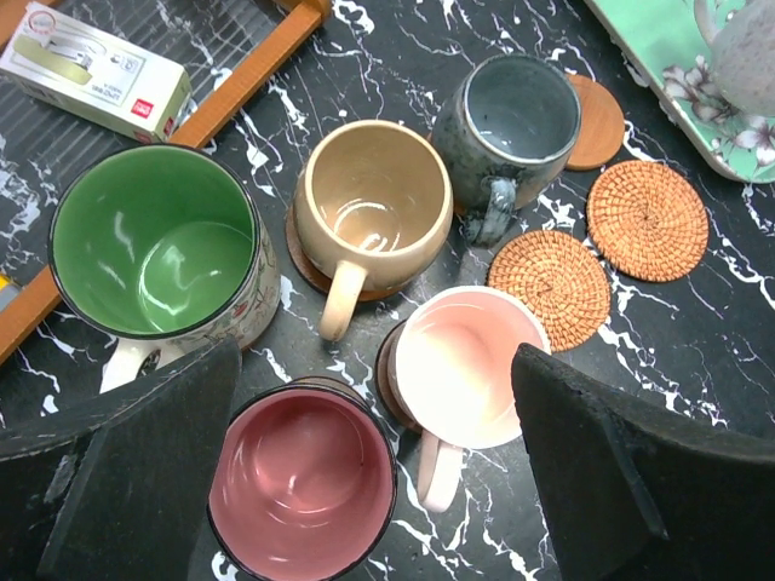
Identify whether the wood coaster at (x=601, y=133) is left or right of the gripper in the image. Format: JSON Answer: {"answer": "right"}
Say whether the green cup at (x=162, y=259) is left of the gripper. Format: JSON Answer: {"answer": true}
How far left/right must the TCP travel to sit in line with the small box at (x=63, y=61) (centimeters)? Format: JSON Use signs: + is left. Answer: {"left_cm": 22.0}
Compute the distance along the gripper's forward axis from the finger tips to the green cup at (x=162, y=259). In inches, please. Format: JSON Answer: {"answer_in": 5.7}
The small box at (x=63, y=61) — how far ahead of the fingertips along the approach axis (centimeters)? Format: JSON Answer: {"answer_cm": 25.1}
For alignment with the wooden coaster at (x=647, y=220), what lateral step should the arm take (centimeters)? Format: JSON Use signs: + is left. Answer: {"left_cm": -22.3}
